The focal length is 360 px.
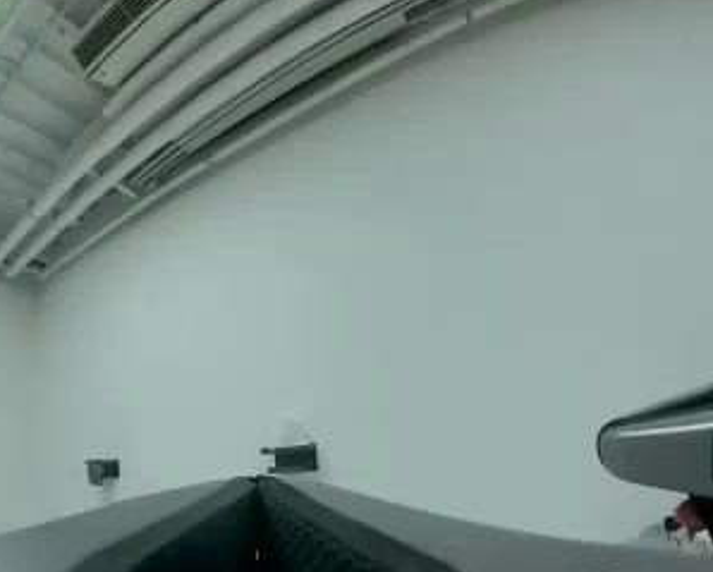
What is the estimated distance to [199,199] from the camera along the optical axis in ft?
5.633

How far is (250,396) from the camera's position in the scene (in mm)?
1301

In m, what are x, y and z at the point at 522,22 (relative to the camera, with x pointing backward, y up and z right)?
(-1.350, 1.084, 0.750)

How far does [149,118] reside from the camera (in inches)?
56.62

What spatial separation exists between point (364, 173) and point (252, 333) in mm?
773

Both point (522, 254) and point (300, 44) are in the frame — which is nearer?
point (522, 254)

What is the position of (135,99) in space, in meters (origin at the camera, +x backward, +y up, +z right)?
(-1.307, 0.865, -0.935)

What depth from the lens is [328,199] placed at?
142.8cm

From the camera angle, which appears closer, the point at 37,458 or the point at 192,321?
the point at 192,321

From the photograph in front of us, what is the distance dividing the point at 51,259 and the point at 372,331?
8.736 feet

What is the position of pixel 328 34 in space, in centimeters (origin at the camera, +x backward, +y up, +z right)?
(-129.8, 100.0, -6.1)

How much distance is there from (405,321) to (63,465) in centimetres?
219.3

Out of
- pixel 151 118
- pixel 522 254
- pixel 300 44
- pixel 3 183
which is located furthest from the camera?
pixel 3 183

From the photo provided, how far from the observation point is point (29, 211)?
1533 mm

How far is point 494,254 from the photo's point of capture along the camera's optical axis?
116.0 cm

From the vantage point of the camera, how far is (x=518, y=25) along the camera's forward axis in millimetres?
1353

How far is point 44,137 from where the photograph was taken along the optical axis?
152.3 cm

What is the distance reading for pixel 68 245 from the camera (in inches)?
83.89

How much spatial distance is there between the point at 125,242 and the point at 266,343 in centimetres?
126.8

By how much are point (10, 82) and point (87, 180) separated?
70.3cm

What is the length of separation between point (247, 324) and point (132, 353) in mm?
762

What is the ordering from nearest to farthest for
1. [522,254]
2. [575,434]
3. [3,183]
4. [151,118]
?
[575,434] < [522,254] < [151,118] < [3,183]

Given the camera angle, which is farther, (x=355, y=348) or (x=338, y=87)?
(x=338, y=87)
